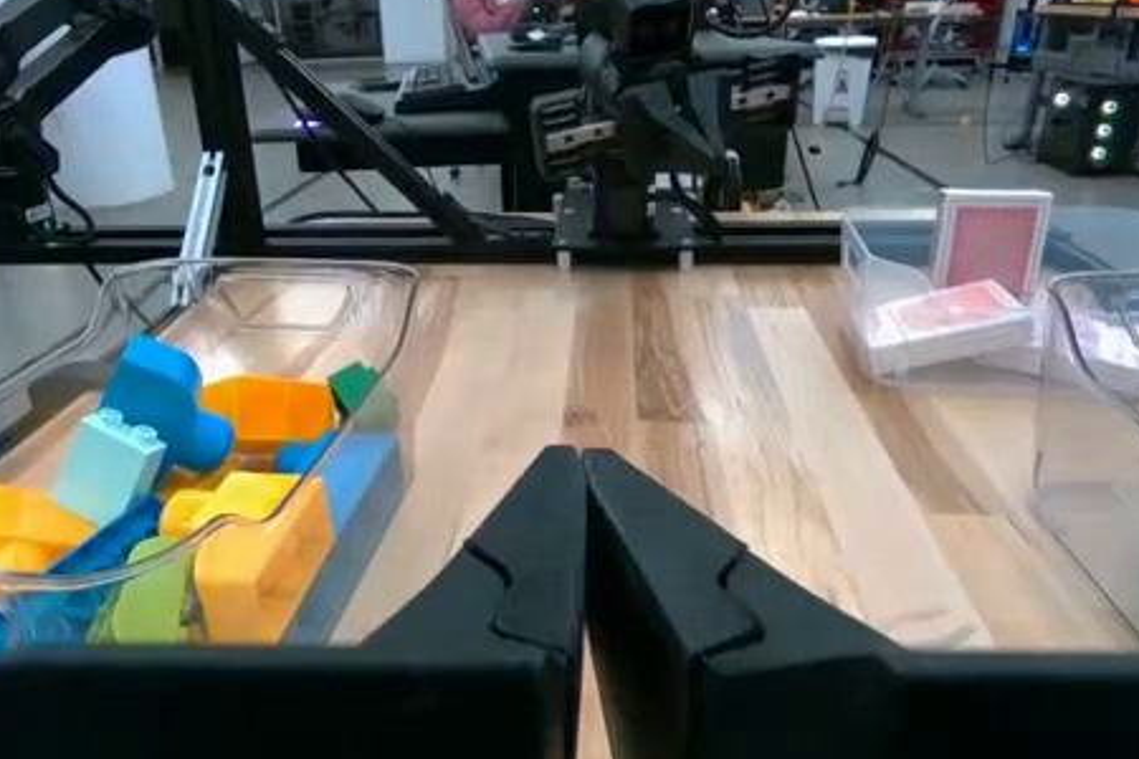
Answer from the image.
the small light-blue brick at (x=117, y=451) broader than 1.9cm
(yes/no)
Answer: yes
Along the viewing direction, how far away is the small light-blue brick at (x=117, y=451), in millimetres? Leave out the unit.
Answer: 325
